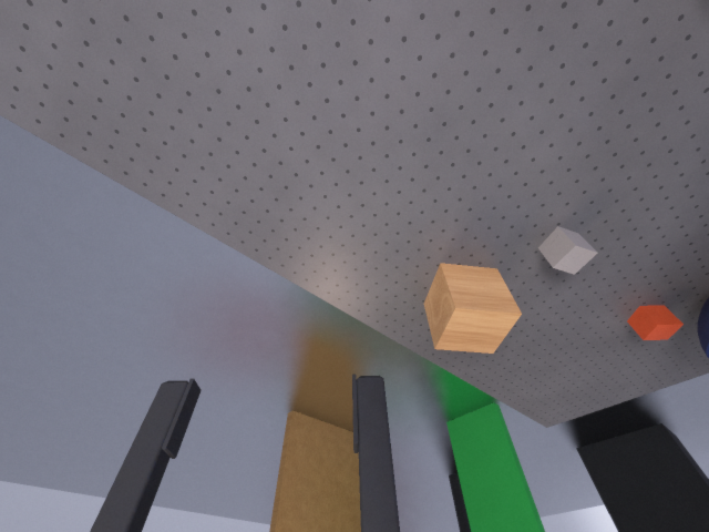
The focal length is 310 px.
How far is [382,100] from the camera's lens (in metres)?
0.18

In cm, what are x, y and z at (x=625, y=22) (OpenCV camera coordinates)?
(13.5, -12.2, 15.5)

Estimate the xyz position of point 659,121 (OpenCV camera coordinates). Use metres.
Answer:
(0.182, -0.086, 0.186)

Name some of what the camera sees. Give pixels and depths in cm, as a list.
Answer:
- block (566, 251): 22.1 cm
- cube (654, 323): 27.8 cm

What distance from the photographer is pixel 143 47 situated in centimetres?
16.0

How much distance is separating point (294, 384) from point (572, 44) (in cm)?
179.0

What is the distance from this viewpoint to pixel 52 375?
1.64 meters

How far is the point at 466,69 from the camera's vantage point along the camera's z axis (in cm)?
16.8

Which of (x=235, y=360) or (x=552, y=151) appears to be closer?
(x=552, y=151)

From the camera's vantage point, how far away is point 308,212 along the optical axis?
0.735 feet

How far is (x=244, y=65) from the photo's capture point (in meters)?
0.17

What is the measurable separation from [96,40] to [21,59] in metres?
0.04

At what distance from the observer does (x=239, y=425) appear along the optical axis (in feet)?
6.72

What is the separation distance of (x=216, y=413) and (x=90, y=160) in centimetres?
212.4

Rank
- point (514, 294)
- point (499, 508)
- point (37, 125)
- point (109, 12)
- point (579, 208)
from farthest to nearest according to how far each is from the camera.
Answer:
point (499, 508) > point (514, 294) > point (579, 208) > point (37, 125) > point (109, 12)

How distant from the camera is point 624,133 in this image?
19.0 cm

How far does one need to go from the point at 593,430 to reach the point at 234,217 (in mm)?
2842

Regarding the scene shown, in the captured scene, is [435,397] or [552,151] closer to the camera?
[552,151]
